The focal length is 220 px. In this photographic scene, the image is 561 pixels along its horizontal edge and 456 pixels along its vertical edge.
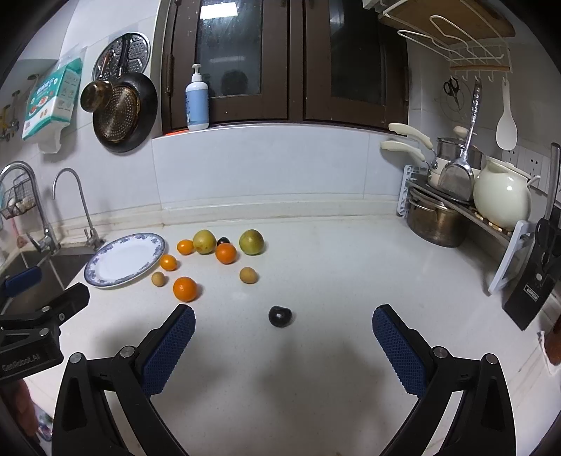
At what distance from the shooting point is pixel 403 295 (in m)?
0.320

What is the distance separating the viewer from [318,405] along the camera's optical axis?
0.177m

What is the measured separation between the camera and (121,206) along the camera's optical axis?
1.700 feet

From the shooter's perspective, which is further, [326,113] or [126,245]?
[326,113]

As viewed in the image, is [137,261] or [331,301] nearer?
[331,301]

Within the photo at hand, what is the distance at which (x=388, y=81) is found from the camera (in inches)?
18.65

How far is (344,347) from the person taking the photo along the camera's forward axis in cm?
24.4

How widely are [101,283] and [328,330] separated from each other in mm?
420

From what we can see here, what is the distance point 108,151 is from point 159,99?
210mm

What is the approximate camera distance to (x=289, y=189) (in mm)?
566

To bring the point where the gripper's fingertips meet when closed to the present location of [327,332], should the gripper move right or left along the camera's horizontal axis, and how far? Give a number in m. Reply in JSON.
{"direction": "right", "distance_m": 0.057}

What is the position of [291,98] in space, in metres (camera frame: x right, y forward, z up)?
(0.021, 0.498, 0.391)

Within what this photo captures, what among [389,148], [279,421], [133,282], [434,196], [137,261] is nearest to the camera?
[279,421]

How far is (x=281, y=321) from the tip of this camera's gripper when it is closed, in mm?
153

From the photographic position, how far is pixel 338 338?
0.257 metres

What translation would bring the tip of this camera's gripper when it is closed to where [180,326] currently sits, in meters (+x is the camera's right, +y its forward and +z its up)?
(-0.050, -0.041, -0.004)

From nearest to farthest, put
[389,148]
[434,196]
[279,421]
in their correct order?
[279,421]
[434,196]
[389,148]

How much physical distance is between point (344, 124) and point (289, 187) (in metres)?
0.255

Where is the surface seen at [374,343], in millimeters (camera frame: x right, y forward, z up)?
(120, 244, -134)

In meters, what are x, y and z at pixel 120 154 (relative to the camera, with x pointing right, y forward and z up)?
(-0.459, 0.441, 0.245)

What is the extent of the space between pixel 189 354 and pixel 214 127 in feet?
1.647

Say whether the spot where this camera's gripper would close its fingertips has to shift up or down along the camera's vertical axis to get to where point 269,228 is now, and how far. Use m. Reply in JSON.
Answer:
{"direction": "up", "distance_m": 0.069}

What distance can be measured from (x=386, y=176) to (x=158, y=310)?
0.650 m

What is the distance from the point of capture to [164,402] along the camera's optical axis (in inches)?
6.39

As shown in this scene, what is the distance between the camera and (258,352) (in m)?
0.240

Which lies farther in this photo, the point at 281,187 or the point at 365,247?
the point at 281,187

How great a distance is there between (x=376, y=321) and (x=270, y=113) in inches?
22.71
